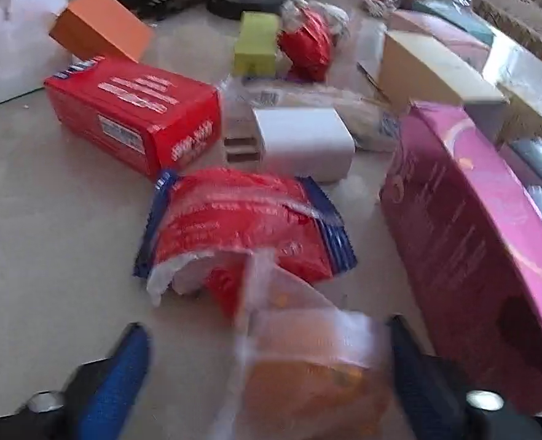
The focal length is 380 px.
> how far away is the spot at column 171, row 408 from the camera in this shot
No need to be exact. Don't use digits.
eleven centimetres
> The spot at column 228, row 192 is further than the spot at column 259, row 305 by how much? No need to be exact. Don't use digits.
three centimetres
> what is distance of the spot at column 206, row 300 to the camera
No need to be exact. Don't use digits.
fourteen centimetres
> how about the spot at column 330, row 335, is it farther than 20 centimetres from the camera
no
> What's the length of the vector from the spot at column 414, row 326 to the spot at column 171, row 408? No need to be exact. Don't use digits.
ten centimetres
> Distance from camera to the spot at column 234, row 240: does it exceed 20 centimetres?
no
